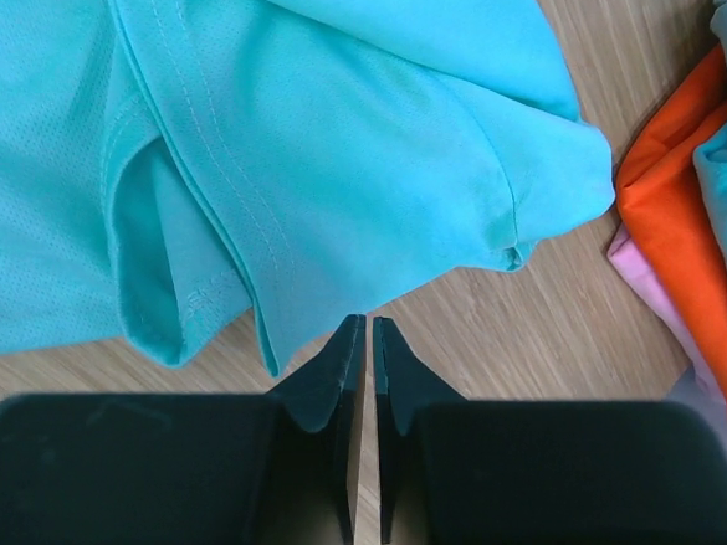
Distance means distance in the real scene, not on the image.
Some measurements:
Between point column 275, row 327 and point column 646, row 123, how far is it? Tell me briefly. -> About 24.1 cm.
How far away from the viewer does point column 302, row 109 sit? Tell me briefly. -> I'd say 17.1 cm.
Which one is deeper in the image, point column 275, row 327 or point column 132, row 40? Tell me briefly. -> My answer is point column 275, row 327.
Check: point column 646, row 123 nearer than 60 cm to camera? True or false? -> True.
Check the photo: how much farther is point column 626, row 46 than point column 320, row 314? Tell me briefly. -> That's about 6.9 cm.
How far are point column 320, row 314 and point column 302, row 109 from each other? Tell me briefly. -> ~7.4 cm
